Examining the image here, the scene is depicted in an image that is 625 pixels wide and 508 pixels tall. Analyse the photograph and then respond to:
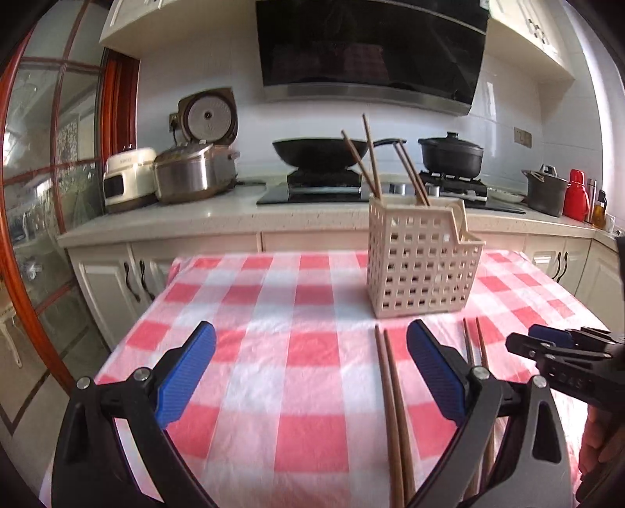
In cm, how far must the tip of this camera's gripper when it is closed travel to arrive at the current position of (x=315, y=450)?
11.8

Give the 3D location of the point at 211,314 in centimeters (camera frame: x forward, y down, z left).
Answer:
(31.7, 8.2, 14.3)

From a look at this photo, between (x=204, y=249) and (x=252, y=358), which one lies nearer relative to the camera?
(x=252, y=358)

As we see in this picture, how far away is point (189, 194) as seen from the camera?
26.18 inches

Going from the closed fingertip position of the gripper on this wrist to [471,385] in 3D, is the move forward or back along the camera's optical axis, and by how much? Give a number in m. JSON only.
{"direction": "back", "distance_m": 0.070}

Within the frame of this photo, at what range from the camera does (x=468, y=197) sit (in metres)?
0.659

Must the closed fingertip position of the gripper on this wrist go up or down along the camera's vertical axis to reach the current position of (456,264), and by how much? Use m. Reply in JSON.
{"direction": "up", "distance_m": 0.026}

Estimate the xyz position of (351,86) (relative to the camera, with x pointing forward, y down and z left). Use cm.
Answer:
(76.4, -66.9, -15.6)

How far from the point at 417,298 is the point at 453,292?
0.182 feet

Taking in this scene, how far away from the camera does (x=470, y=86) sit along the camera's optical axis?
672 millimetres

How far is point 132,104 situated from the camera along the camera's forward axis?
79.8 cm

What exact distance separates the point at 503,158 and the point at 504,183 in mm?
144

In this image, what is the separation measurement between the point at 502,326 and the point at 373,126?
946 millimetres

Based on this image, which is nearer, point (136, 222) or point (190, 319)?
point (190, 319)

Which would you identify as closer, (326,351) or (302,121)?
(326,351)

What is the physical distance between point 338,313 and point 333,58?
0.884 m

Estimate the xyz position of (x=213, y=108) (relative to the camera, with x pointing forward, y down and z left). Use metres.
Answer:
(0.779, -0.600, 0.393)

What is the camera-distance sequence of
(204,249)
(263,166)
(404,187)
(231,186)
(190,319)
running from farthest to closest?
(263,166), (231,186), (404,187), (204,249), (190,319)

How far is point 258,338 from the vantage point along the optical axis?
275 millimetres

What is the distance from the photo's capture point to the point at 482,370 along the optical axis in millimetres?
63

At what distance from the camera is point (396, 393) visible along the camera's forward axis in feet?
0.625

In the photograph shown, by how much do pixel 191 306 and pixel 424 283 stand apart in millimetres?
334

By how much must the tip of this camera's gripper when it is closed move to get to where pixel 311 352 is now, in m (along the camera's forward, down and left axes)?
(0.121, 0.070, -0.001)

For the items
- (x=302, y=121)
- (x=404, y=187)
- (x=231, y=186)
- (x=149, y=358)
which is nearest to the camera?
(x=149, y=358)

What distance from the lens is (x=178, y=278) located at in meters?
0.414

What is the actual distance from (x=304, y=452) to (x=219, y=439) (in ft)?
0.237

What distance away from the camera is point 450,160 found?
24.82 inches
